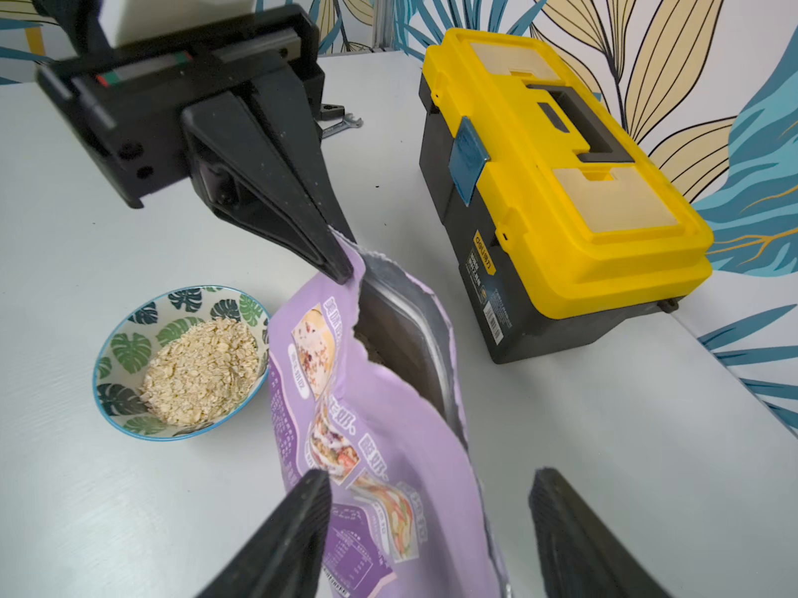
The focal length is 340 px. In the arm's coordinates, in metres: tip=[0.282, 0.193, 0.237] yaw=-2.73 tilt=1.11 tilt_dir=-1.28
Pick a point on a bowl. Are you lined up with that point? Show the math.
Bowl: pixel (167, 314)
Where the gripper would land if lowered straight down: (366, 531)
Gap right in the image ≈ -0.191 m
Gap up in the image ≈ 0.141 m
Image right, in the arm's axes = (cos(yaw), sin(yaw)) = (cos(-2.73), sin(-2.73)) = (-0.916, -0.400)
Image up, in the arm's axes = (-sin(yaw), cos(yaw)) = (0.400, -0.916)
Move = gap right × image right + gap up × image up = -0.191 × (-0.916, -0.400) + 0.141 × (0.400, -0.916) = (0.231, -0.053) m
Target = tip + move = (0.282, 0.193) + (0.231, -0.053) = (0.513, 0.140) m
Distance to move = √(0.231² + (-0.053)²) = 0.237 m
Lined up (within 0.02 m)? 0.237 ≥ 0.02, so no
